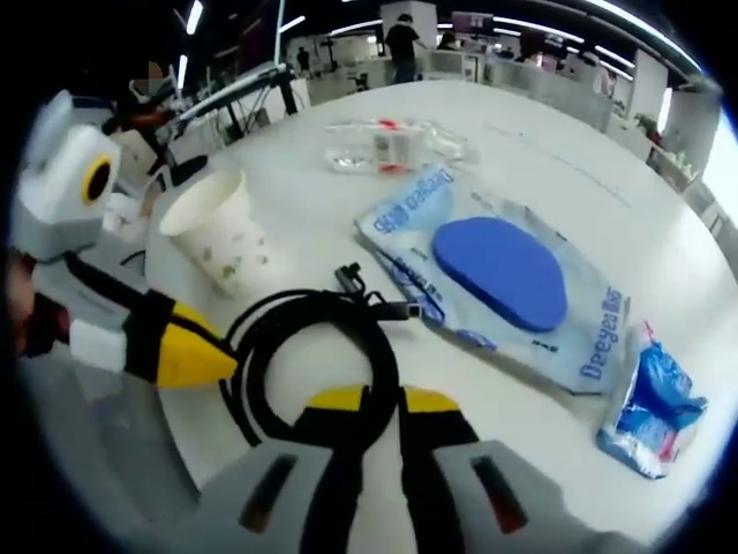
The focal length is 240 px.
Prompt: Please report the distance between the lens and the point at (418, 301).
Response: 14.8 cm

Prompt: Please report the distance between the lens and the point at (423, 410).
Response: 8.3 cm

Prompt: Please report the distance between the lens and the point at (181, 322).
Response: 9.8 cm

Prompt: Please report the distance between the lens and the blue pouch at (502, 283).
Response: 14.4 cm

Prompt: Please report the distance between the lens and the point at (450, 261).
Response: 15.8 cm

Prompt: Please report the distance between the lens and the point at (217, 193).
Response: 14.4 cm

